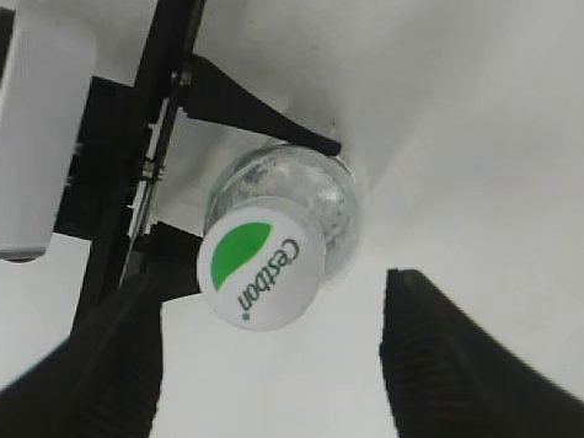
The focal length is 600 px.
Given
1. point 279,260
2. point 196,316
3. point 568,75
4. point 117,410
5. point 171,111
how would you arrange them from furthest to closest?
point 196,316 → point 568,75 → point 171,111 → point 279,260 → point 117,410

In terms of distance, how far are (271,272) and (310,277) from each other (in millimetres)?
10

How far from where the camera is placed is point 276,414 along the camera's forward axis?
13.77 inches

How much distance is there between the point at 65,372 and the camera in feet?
0.27

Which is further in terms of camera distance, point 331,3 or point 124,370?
point 331,3

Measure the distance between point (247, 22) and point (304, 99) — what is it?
1.96 inches

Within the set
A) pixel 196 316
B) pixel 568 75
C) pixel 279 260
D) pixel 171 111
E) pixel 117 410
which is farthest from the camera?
pixel 196 316

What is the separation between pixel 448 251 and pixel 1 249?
229 millimetres

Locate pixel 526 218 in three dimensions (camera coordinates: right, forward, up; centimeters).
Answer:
(12.3, 32.1, 0.1)

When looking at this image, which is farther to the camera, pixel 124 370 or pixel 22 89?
pixel 22 89

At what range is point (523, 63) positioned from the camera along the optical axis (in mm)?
308

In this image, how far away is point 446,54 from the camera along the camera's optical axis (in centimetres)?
31.0

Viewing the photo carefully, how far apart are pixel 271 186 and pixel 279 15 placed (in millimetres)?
138

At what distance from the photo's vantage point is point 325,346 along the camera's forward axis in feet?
1.12

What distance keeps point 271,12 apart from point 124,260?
0.15m

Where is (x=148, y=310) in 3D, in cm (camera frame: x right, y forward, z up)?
(-2.6, 10.8, -1.6)

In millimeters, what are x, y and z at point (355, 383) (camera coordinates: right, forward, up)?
(36, 343, -92)

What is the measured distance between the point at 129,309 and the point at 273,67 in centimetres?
23.8

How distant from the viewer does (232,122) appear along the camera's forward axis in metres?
0.24

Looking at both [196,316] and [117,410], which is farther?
[196,316]

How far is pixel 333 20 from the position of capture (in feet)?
1.02

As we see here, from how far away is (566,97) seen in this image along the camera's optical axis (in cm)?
30.9

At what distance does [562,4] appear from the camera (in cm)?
30.2
